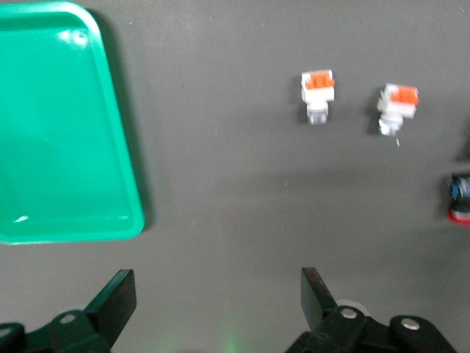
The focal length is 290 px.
| fingertip offset to the green tray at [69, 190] (mm) | left 261, then up 18, then forward 294 |
